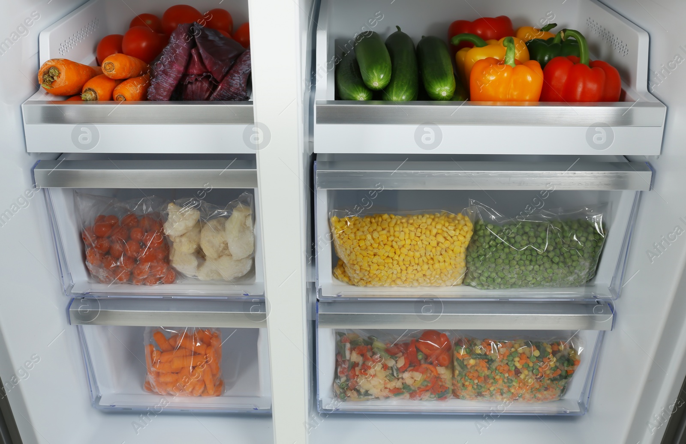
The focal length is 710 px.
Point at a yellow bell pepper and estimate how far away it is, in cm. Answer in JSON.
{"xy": [483, 52], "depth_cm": 86.3}
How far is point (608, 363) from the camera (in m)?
0.881
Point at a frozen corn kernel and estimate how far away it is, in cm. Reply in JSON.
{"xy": [402, 249], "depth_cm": 83.8}
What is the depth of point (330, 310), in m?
0.861
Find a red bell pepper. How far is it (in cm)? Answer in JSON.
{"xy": [579, 76], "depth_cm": 79.2}
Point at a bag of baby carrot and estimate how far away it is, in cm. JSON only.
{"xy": [183, 361], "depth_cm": 92.2}
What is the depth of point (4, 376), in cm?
79.3
